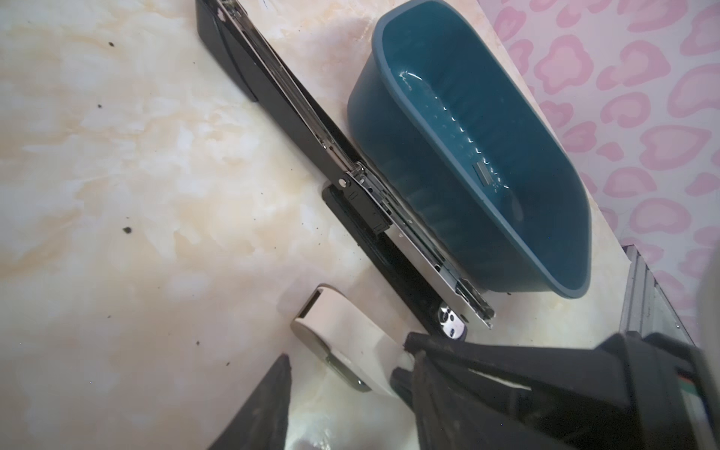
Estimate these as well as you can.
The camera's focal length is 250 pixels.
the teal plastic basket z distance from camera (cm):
27.9
